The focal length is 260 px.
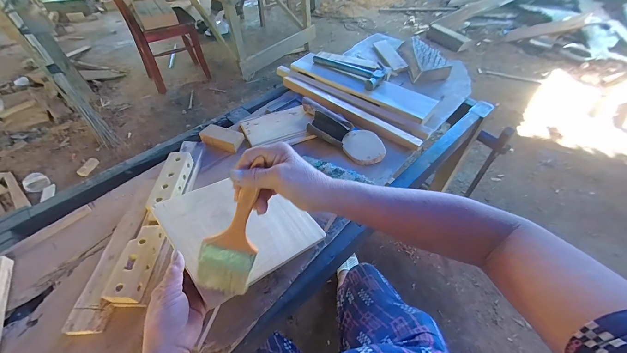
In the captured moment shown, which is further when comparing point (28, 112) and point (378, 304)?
point (28, 112)

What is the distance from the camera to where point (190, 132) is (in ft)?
2.341

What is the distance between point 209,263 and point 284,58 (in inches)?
101.12

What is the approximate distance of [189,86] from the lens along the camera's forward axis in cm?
219.6

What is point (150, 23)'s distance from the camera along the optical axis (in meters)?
1.836

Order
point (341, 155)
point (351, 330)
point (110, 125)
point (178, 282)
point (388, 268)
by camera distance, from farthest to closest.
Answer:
point (110, 125) → point (388, 268) → point (341, 155) → point (351, 330) → point (178, 282)

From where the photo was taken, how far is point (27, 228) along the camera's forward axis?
1.768 feet

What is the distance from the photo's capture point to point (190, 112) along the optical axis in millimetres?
1987

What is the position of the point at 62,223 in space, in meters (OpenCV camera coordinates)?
(-0.488, 0.092, 0.512)

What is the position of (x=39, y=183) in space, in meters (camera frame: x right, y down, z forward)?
(-1.522, 0.037, 1.464)

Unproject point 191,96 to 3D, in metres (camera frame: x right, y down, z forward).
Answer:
(-0.977, -0.643, 2.119)

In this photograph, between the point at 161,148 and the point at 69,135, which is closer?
the point at 161,148

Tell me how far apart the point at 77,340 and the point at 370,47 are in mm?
1126

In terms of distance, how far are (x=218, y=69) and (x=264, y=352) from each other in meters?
2.360

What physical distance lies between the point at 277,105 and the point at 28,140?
204.7cm

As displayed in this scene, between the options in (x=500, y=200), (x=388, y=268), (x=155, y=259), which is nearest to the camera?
(x=155, y=259)

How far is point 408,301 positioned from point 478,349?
27.2 cm

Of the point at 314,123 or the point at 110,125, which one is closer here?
the point at 314,123

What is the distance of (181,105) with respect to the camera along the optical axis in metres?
2.038

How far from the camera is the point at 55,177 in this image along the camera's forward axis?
1550mm

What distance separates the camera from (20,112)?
1.858 meters

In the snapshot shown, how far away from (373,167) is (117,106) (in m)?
2.249

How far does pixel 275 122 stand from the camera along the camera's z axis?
0.695 metres
